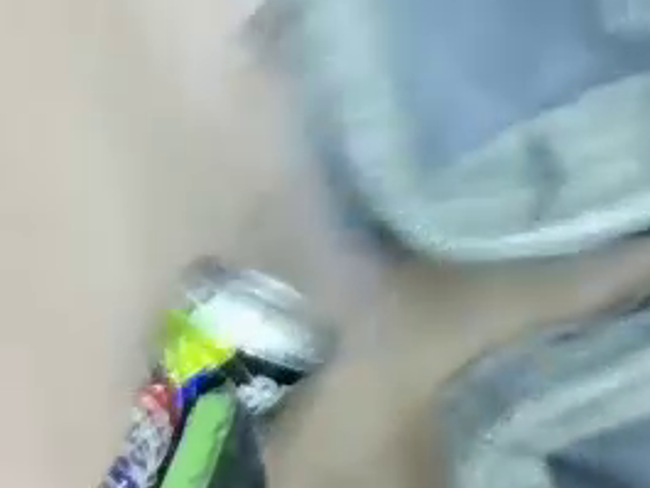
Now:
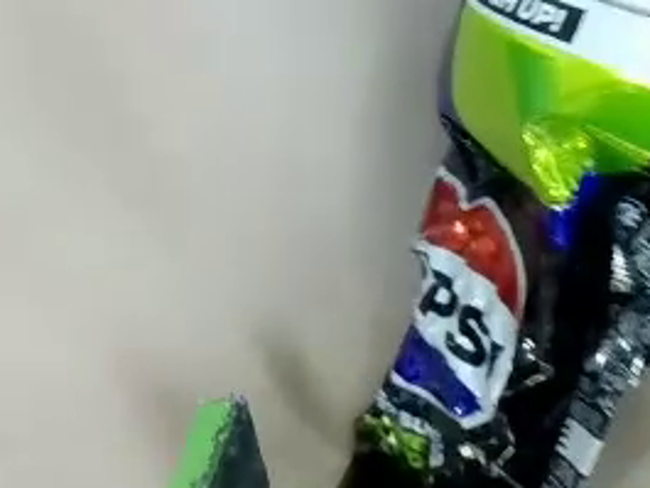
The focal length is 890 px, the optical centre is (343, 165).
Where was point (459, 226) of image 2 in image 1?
[149, 390]
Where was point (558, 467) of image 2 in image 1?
out of view
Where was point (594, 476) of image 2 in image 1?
out of view
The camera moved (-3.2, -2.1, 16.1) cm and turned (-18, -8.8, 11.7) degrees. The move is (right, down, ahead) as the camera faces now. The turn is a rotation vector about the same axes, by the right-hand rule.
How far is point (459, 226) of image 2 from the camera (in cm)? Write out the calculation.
In image 1: (149, 390)
Lens distortion: too large to triangulate
Estimated depth ~ 14.6 cm
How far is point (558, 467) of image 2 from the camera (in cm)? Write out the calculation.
In image 1: out of view, so can't triangulate
Estimated depth ~ 13.6 cm
